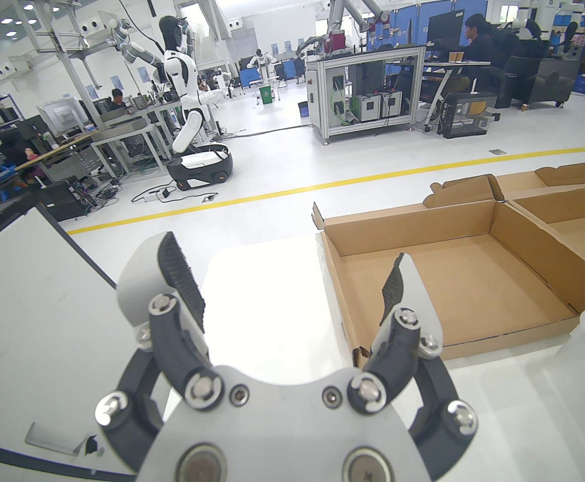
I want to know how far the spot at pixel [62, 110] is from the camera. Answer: Maybe 2685 millimeters.
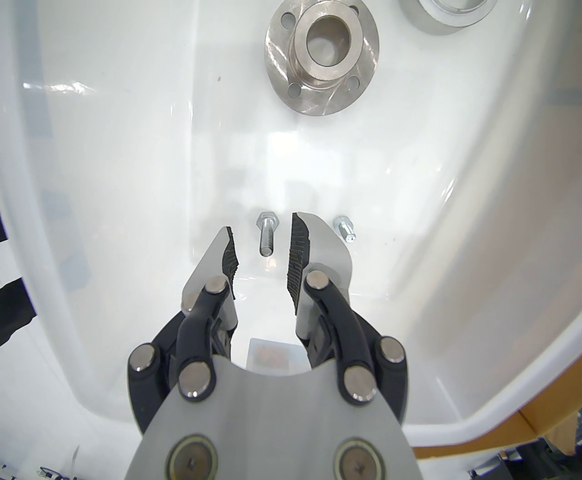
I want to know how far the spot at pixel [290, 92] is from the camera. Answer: Maybe 111 millimeters.
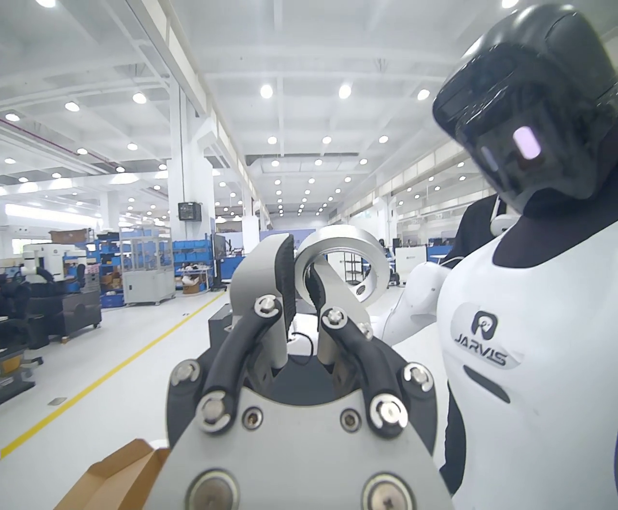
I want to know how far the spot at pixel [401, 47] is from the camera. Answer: Maybe 4050 millimeters.
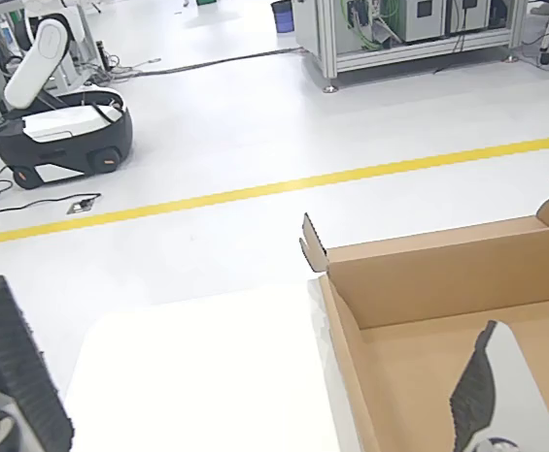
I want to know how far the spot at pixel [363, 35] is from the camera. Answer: Maybe 3035 millimeters.
